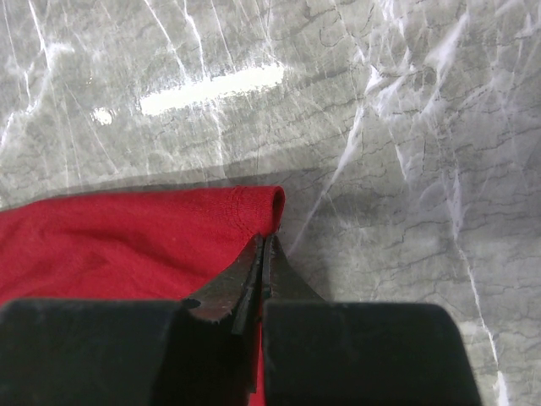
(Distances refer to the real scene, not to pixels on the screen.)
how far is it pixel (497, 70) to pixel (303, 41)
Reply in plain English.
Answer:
approx 7.3 centimeters
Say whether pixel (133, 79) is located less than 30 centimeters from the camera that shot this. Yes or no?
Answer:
Yes
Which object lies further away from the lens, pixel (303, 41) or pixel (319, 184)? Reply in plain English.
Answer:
That would be pixel (319, 184).
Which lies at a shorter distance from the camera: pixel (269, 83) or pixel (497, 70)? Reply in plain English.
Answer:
Pixel (497, 70), it seems.
